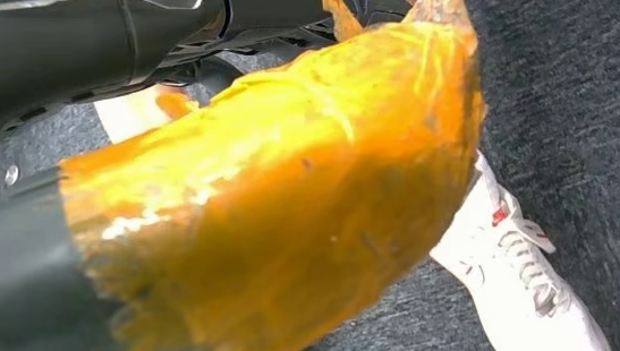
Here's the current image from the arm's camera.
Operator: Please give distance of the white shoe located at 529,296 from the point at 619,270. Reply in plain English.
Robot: The direct distance between the white shoe located at 529,296 and the point at 619,270 works out to 12.7 cm.
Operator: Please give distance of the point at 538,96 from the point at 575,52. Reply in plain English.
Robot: The direct distance between the point at 538,96 and the point at 575,52 works out to 6.4 cm.
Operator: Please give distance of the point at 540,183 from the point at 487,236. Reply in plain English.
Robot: The direct distance between the point at 540,183 and the point at 487,236 works out to 14.6 cm.
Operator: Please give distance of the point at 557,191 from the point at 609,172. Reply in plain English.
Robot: The direct distance between the point at 557,191 and the point at 609,172 works out to 5.5 cm.
